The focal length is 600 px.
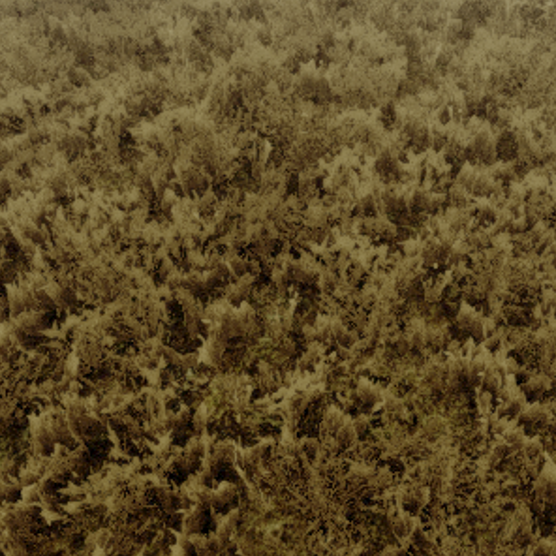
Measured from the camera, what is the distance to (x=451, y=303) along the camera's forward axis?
173 inches

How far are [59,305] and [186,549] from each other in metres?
1.83

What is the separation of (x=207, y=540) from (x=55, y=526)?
86 cm

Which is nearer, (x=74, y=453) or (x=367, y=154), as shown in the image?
(x=74, y=453)

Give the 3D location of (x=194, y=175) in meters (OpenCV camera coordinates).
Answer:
(-0.67, -0.86, 5.06)

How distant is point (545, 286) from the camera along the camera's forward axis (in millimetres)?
4341

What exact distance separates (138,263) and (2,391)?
42.4 inches

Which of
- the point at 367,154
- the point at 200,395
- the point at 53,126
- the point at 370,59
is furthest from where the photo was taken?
the point at 370,59

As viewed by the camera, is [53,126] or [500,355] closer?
[500,355]

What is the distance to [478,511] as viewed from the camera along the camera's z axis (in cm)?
355

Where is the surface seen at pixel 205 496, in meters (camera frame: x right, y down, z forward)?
(-0.33, 1.09, 3.55)

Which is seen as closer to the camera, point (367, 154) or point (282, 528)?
point (282, 528)

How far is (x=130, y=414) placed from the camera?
409cm

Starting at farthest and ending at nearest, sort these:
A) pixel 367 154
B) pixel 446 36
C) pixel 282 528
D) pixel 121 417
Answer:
1. pixel 446 36
2. pixel 367 154
3. pixel 121 417
4. pixel 282 528

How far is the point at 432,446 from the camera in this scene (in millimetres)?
3157

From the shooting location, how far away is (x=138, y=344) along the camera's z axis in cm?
415

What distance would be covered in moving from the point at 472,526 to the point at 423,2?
5.73m

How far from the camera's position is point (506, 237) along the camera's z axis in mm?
3896

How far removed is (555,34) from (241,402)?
470cm

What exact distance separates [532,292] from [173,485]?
2527mm

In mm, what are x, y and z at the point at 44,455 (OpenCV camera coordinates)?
(-1218, 902, 3827)

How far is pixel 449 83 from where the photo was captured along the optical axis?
554 cm

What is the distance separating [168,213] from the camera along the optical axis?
5.05 metres
